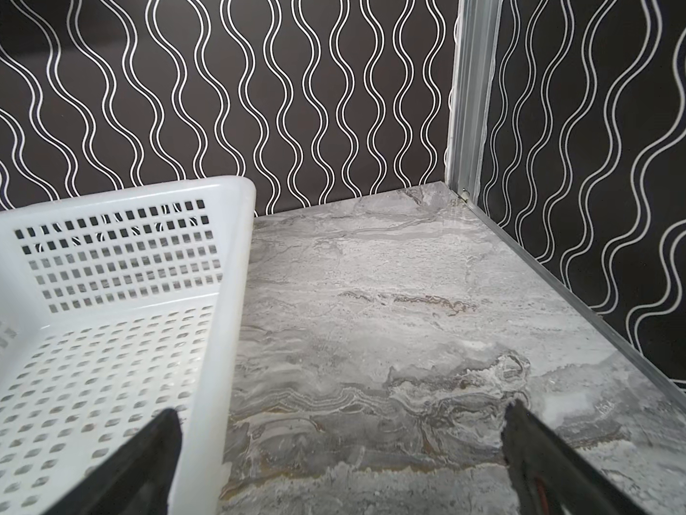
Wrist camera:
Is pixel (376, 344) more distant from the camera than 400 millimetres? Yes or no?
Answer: no
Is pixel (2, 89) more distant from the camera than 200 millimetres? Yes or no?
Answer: yes
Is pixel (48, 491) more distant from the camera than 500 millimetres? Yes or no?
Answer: no
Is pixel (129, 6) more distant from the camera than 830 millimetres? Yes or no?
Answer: no
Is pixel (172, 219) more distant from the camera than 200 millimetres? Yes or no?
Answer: yes
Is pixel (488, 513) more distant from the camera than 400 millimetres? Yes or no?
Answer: no
